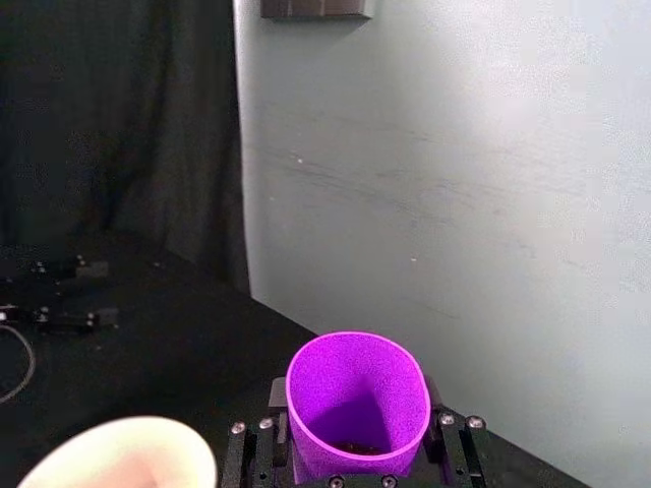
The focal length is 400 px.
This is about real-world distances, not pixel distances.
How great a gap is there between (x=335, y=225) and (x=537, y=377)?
0.50 m

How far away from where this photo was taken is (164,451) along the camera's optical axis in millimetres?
335

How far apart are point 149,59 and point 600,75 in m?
0.82

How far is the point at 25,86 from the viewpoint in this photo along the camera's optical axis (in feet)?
2.37

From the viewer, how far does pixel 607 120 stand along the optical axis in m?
0.56

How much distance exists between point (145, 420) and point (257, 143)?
2.559 ft

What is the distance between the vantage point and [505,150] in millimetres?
652

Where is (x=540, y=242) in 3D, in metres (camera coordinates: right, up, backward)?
(0.353, 0.004, -0.652)

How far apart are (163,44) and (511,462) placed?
94.5 centimetres

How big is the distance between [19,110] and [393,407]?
2.886 ft

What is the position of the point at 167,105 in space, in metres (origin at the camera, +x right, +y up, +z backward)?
(-0.354, 0.314, -0.895)

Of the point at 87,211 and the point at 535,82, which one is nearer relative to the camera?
the point at 535,82

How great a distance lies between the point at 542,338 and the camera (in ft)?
2.25

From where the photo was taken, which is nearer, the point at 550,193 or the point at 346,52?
the point at 550,193

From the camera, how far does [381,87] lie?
76.1 cm

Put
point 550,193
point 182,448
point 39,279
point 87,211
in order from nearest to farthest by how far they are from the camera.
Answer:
point 182,448
point 39,279
point 550,193
point 87,211

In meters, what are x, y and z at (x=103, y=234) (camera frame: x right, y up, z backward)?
(-0.473, 0.022, -0.850)

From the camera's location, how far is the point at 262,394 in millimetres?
484

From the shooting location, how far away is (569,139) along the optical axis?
59.3 cm

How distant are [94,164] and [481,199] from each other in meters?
0.78

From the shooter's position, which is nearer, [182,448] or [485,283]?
[182,448]

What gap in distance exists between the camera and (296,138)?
3.021ft

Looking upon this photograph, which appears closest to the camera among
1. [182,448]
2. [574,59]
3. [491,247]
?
[182,448]
